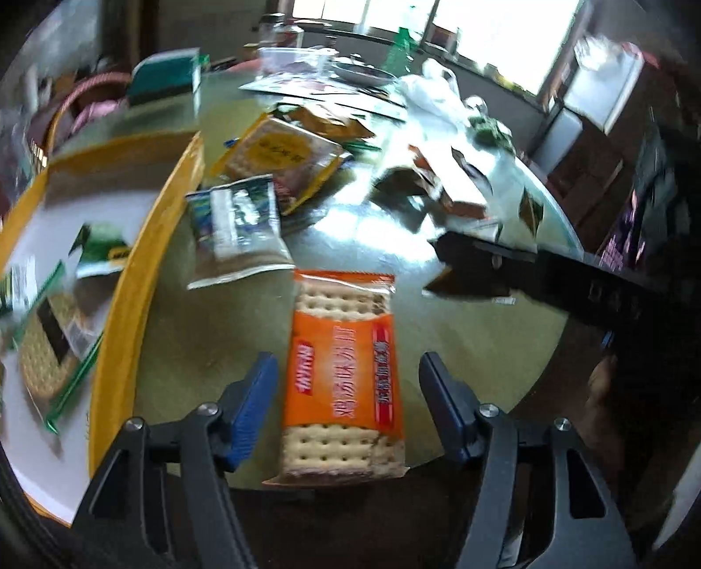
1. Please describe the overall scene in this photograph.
A gripper with two dark jaws is positioned over a cluttered table, with an orange and clear packet of crackers between its jaws. Other packaged items lie around the table, and a yellow-rimmed container holding more packets is on the left. Bright windows and assorted household objects are visible in the background.
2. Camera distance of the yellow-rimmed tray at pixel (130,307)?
11.0 centimeters.
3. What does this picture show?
The picture shows a gripper reaching toward a packet of crackers on a table scattered with other packaged items, beside a yellow-rimmed container.
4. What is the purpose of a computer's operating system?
An operating system manages a computer's hardware and allows other programs to run on it.
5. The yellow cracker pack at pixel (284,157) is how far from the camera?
20.2 centimeters.
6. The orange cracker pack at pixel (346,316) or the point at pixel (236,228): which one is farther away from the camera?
The point at pixel (236,228).
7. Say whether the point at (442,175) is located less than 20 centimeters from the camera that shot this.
No.
